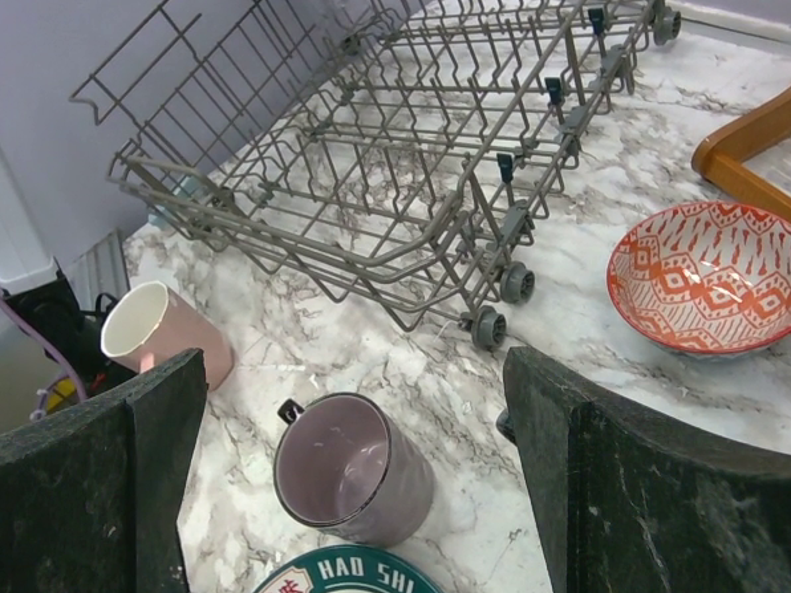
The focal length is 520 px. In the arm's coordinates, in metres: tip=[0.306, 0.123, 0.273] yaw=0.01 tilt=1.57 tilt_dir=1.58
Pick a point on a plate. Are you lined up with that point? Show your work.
Plate: pixel (337, 575)
Going straight down, the gripper lands at: (535, 554)
Offset right in the picture ≈ -0.134 m
Offset up in the picture ≈ -0.002 m
Picture right, in the arm's axes = (cos(yaw), sin(yaw)) = (cos(0.01), sin(0.01)) = (1.000, 0.010)
Picture up, in the arm's axes = (-sin(yaw), cos(yaw)) = (-0.010, 1.000)
Move = offset right × picture right + offset up × picture up = -0.134 × (1.000, 0.010) + (-0.002) × (-0.010, 1.000) = (-0.134, -0.003) m
Goal = tip + move = (0.306, 0.123) + (-0.134, -0.003) = (0.172, 0.120) m
Distance to move = √((-0.134)² + (-0.003)²) = 0.134 m
Lined up (within 0.02 m)? 0.134 ≥ 0.02, so no
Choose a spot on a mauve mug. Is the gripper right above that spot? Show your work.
Mauve mug: pixel (352, 478)
Going straight down, the gripper lands at: (535, 554)
Offset right in the picture ≈ -0.128 m
Offset up in the picture ≈ 0.069 m
Picture right, in the arm's axes = (cos(yaw), sin(yaw)) = (cos(0.01), sin(0.01)) = (1.000, 0.010)
Picture up, in the arm's axes = (-sin(yaw), cos(yaw)) = (-0.010, 1.000)
Move = offset right × picture right + offset up × picture up = -0.128 × (1.000, 0.010) + 0.069 × (-0.010, 1.000) = (-0.129, 0.068) m
Goal = tip + move = (0.306, 0.123) + (-0.129, 0.068) = (0.177, 0.191) m
Distance to move = √((-0.129)² + 0.068²) = 0.146 m
Lined up (within 0.02 m)? 0.146 ≥ 0.02, so no
